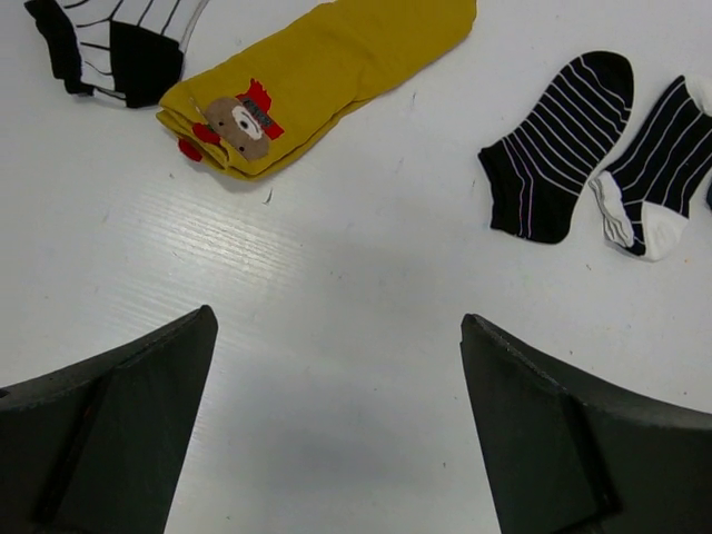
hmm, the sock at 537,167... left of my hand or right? right
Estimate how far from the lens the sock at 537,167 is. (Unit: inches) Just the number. 14.5
